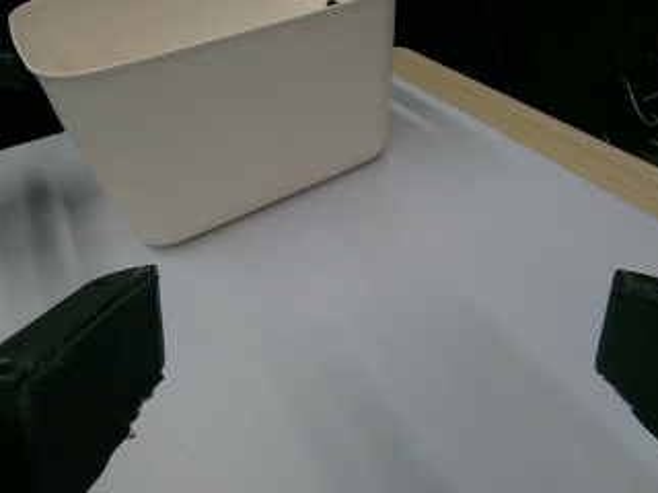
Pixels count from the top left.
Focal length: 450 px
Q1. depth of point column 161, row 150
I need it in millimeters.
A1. Somewhere near 295 mm.

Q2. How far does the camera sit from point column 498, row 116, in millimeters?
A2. About 505 mm.

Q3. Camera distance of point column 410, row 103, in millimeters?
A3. Depth: 498 mm.

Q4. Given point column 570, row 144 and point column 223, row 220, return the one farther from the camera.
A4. That's point column 570, row 144.

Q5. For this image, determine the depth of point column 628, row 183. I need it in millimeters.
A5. 404 mm or so.

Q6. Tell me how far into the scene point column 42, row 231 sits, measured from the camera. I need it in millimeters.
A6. 383 mm, roughly.

